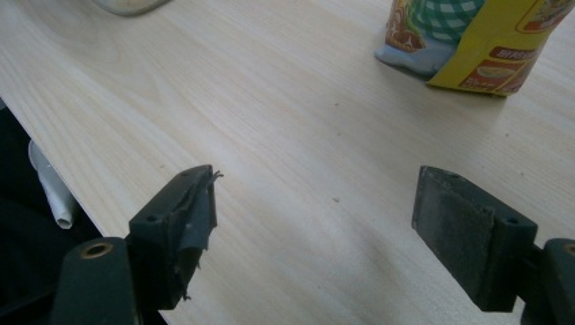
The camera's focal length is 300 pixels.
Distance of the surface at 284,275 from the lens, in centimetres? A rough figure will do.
12cm.
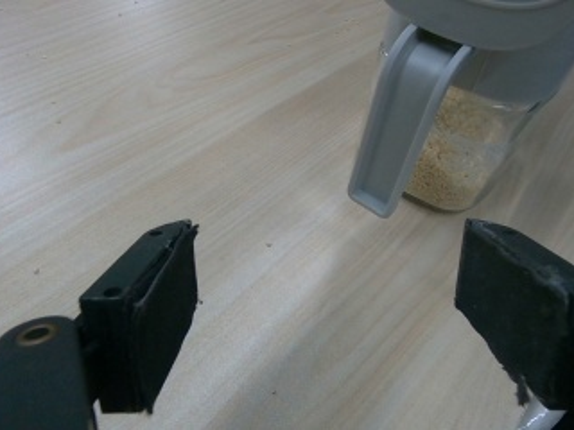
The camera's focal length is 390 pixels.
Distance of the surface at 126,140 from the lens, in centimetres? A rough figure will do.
21cm.
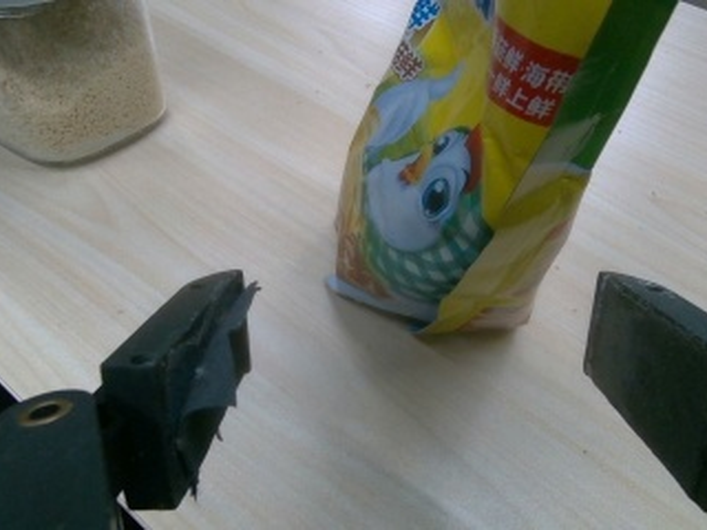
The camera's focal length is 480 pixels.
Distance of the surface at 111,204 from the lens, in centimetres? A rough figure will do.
20cm.
